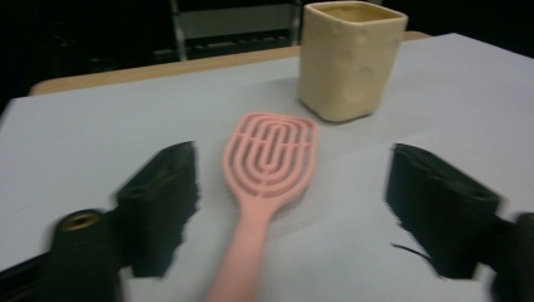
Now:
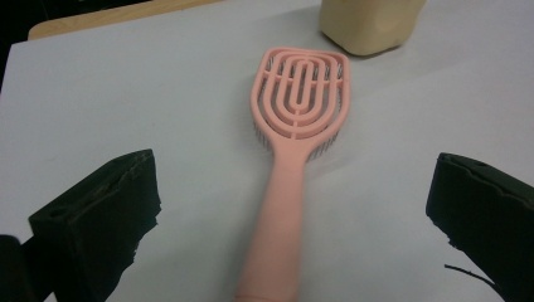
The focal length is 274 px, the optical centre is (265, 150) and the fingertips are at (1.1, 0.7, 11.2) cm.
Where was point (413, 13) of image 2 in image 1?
[378, 87]
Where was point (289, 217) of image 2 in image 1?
[247, 269]
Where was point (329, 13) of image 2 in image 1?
[305, 84]
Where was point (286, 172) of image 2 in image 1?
[249, 229]
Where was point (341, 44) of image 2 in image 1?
[316, 111]
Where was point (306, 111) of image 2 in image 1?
[274, 171]
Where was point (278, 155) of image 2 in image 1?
[244, 212]
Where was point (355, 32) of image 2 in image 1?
[327, 101]
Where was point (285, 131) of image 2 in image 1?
[253, 190]
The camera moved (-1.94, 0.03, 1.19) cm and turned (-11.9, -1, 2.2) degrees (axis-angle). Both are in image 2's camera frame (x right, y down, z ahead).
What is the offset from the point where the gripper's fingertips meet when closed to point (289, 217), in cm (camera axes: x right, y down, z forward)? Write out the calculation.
Match in image 1: (247, 269)
Lens distortion: small
Without the rotation = (247, 269) rotated by (11.9, 1, -2.2) degrees = (256, 207)
Disparity in x = 256 - 289 = -33 px
Pixels from centre = 256 - 265 = -9 px
Depth = (focal length · move right - pixels from centre · move ahead) / disparity = (274 · (-1.94) - (-9) · 1.19) / (-33) = (-531.56 - (-10.71)) / (-33) = -520.85 / (-33) = 15.8 cm
Right of the camera = (x - centre x) · depth / focal length = (289 - 265) · 15.8 / 274 = 1.4 cm
Down from the camera = (y - centre y) · depth / focal length = (217 - 150) · 15.8 / 274 = 3.9 cm
From the fingertips = (right, down, depth) - fingertips = (1.4, 3.9, 15.8) - (1.1, 0.7, 11.2) = (0.3, 3.2, 4.6) cm
Would the fingertips close on that exact spot? no
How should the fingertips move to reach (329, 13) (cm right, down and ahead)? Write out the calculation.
Match in image 1: (305, 84)
Lens distortion: small
Without the rotation = (305, 84) rotated by (11.9, 1, -2.2) degrees = (309, 18)
Disparity in x = 309 - 329 = -20 px
Pixels from centre = 309 - 265 = 44 px
Depth = (focal length · move right - pixels from centre · move ahead) / disparity = (274 · (-1.94) - 44 · 1.19) / (-20) = (-531.56 - 52.36) / (-20) = -583.92 / (-20) = 29.2 cm
Right of the camera ≈ 6.8 cm
Down from the camera ≈ -14.8 cm
From the fingertips = (right, down, depth) - fingertips = (6.8, -14.8, 29.2) - (1.1, 0.7, 11.2) = (5.7, -15.5, 18.0) cm
Would the fingertips close on that exact spot? no
